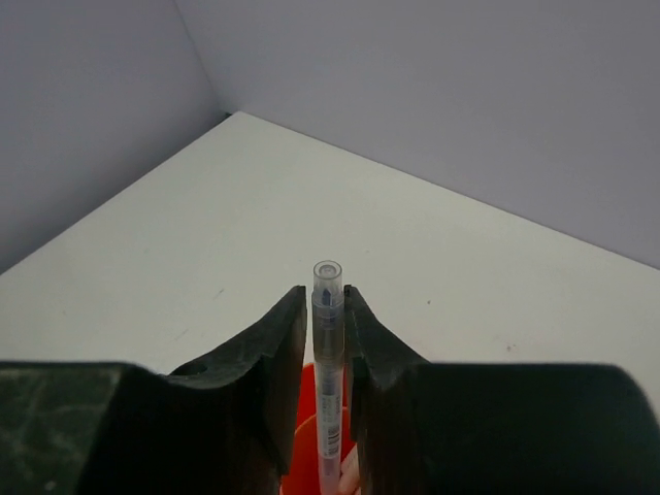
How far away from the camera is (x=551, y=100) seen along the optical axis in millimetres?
334

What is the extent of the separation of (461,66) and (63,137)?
1.811ft

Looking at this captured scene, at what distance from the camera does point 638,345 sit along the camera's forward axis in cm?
32.5

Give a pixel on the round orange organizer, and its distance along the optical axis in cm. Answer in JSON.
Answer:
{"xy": [301, 454], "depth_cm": 21.9}

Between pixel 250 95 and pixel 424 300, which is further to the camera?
pixel 250 95

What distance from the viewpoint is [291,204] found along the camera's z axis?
521 millimetres

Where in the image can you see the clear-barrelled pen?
(328, 310)

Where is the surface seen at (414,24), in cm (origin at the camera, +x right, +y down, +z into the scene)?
(6.9, -20.4, 37.1)

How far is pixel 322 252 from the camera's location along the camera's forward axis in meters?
0.457

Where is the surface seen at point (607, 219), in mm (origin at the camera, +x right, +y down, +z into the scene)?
(248, -24, 370)

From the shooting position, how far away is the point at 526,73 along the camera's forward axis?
33.3 cm

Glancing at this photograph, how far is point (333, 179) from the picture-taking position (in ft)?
1.763

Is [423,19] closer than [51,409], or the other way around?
[51,409]

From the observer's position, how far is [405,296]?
1.305 ft

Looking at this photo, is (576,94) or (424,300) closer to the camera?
(576,94)

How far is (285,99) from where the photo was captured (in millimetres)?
595

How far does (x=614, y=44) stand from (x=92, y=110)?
64.2cm

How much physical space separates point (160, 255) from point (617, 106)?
49.4cm

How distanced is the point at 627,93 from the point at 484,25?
0.121 m
